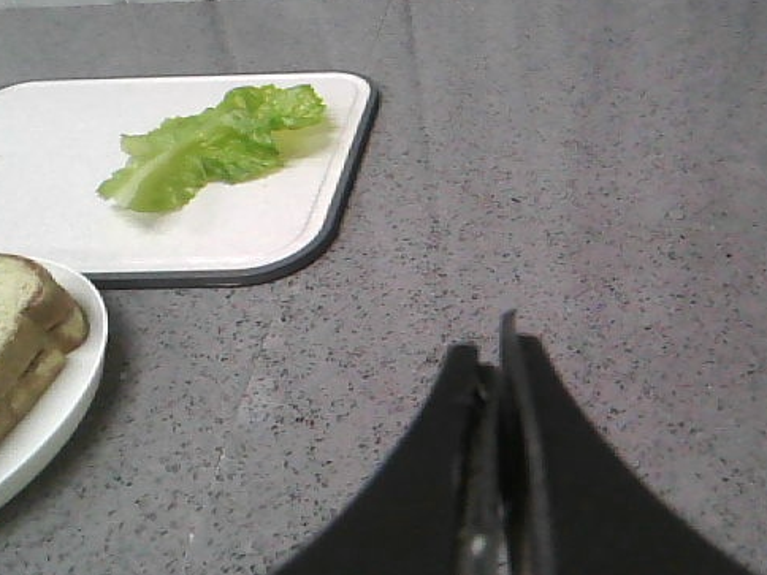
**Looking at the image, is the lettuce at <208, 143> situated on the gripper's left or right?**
Left for the lettuce at <208, 143>.

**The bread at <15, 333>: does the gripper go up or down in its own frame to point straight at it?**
Move the gripper down.

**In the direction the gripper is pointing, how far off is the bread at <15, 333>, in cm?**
Something like 19.8 centimetres.

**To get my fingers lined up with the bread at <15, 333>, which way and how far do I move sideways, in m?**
Approximately 0.207 metres left.

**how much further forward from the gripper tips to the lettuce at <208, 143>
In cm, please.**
Around 38.3 centimetres to go.

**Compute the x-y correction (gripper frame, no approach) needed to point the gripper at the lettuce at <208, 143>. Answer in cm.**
It's 18.2 centimetres left and 7.9 centimetres down.

